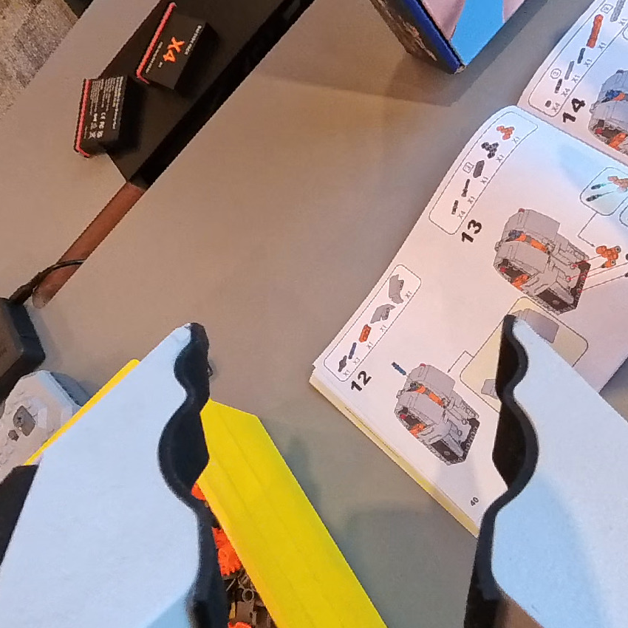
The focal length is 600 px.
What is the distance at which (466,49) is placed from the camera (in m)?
0.311

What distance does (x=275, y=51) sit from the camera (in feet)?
1.348

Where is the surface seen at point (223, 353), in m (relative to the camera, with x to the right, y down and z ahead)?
(-0.055, 0.028, 0.374)

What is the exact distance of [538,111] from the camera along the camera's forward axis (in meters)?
0.310

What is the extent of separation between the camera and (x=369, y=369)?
32.2 centimetres

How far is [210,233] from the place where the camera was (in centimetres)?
40.1

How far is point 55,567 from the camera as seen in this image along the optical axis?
2.91 inches

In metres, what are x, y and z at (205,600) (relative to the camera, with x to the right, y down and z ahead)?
(-0.013, 0.035, 0.070)

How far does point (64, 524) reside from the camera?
80 millimetres

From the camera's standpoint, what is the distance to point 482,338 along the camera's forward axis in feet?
0.964

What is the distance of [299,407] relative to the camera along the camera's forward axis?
0.339 meters
